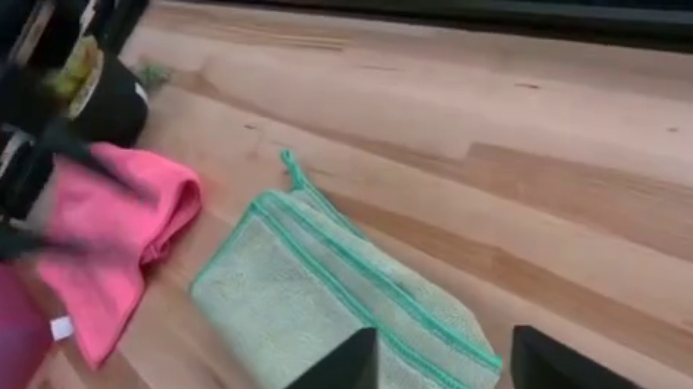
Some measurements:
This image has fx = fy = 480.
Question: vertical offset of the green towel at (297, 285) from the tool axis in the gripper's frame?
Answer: 61 millimetres down

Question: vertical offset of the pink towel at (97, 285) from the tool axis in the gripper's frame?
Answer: 99 millimetres down

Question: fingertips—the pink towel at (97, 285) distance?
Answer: 394 millimetres

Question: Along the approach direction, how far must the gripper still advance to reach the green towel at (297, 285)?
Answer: 180 millimetres

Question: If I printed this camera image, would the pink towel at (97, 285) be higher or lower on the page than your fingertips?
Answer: higher

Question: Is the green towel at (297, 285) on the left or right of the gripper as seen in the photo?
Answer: left

